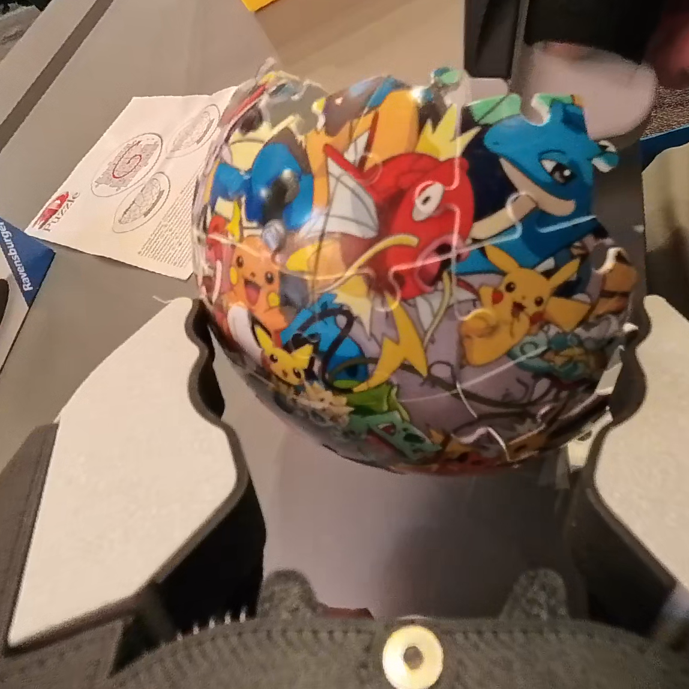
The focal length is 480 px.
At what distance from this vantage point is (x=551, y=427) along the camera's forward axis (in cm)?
10.4

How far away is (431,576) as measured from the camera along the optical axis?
0.503 feet

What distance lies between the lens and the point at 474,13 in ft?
0.45

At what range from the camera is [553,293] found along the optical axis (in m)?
0.09

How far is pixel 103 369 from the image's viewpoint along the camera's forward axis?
10.2 cm

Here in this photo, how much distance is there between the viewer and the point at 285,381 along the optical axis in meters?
0.11

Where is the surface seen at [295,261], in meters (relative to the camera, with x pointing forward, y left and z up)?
(0.100, 0.009, 0.017)

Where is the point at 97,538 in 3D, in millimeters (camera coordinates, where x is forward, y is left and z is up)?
(71, 31, -25)

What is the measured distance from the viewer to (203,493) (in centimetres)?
7.5

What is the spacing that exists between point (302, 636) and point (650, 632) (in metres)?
0.04

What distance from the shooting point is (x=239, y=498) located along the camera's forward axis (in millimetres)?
74

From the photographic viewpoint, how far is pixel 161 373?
9.9cm

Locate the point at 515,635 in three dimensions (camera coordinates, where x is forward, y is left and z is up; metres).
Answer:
(0.050, -0.018, -0.030)
